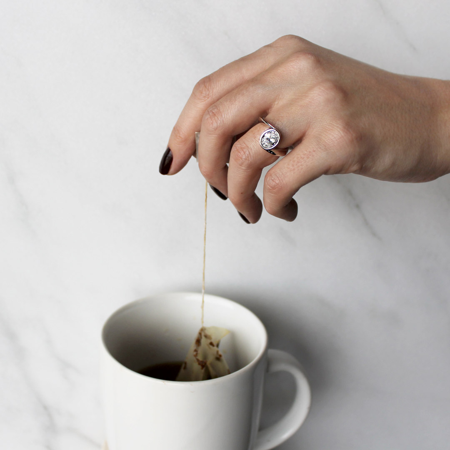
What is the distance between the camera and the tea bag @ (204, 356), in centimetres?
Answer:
36.6 centimetres
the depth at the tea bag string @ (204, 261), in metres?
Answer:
0.371 metres
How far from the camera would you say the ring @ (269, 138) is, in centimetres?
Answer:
28.8 centimetres
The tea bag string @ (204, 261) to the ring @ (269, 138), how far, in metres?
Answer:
0.108 metres
